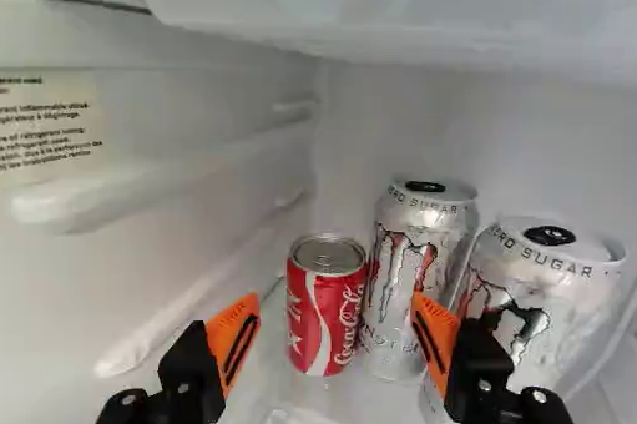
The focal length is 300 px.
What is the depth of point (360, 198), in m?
0.351
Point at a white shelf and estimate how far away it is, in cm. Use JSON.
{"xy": [398, 18], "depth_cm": 7.2}
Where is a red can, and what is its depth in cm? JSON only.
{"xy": [325, 309], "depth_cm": 19.8}
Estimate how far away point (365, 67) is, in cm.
29.2
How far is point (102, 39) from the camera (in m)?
0.111
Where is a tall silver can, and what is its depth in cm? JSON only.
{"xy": [395, 299], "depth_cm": 18.5}
